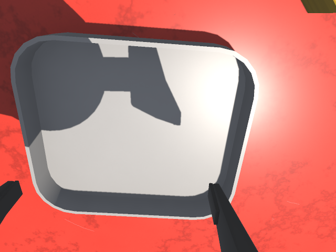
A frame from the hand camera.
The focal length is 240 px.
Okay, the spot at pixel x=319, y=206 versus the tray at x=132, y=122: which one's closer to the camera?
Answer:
The tray at x=132, y=122
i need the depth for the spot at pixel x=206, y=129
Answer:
Approximately 0.157 metres
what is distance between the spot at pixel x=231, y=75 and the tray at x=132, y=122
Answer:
Approximately 0.068 metres
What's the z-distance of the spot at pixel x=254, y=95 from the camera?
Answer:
Approximately 0.130 metres
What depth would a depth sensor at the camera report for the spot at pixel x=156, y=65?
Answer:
Approximately 0.140 metres
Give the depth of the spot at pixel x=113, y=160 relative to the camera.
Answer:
Approximately 0.168 metres
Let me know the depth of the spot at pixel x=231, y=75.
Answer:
Approximately 0.142 metres
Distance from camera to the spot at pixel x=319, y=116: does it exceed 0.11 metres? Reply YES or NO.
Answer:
YES
